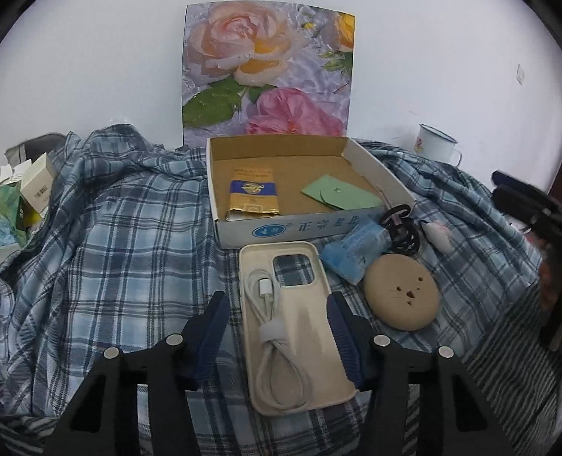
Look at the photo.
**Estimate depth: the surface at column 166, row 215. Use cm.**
about 24.0cm

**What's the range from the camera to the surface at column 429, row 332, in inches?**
about 6.0in

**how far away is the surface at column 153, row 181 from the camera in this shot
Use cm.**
about 27.3cm

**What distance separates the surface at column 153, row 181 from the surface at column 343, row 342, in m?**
about 0.299m

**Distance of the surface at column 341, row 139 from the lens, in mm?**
about 360mm

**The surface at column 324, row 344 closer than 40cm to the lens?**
yes

